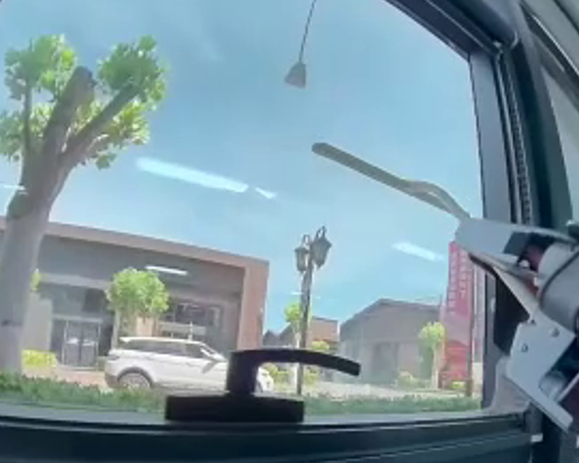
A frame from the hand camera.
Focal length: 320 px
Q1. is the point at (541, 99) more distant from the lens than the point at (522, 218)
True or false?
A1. true

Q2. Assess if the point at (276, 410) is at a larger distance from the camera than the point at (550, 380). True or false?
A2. true

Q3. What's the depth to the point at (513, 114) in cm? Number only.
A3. 53.4

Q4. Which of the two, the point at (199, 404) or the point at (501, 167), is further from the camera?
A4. point at (501, 167)

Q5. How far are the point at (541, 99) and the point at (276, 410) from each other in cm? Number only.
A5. 72.3

